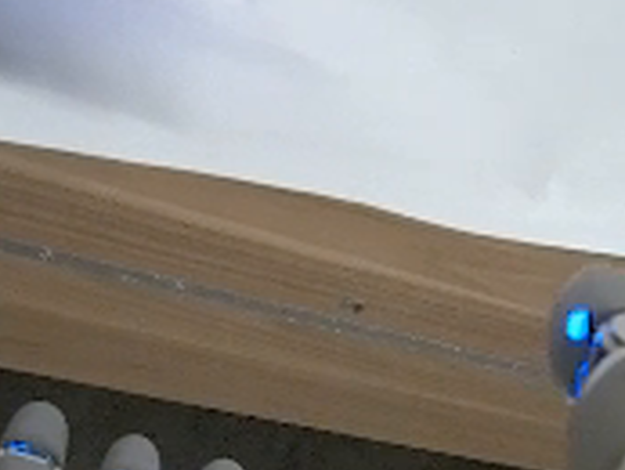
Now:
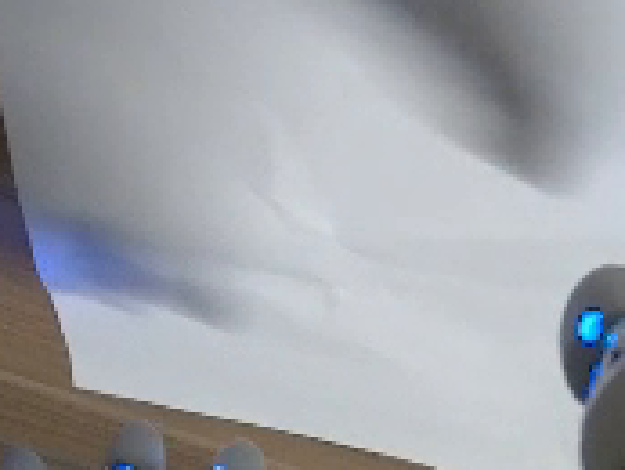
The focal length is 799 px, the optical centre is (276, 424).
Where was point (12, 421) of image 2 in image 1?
out of view
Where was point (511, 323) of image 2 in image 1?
[453, 2]
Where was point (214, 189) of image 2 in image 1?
out of view
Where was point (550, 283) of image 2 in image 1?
out of view
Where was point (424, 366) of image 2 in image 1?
[361, 73]
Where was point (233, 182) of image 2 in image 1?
out of view
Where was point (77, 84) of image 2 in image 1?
out of view
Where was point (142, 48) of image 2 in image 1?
out of view
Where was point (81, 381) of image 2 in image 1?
out of view
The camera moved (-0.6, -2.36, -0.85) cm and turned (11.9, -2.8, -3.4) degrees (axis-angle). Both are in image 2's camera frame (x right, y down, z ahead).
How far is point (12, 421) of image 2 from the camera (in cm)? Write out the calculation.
In image 1: out of view, so can't triangulate
Depth ≈ 34.5 cm
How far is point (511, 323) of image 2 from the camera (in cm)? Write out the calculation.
In image 1: (453, 2)
Lens distortion: small, but non-square pixels can throw off triangulation
Depth ≈ 20.7 cm
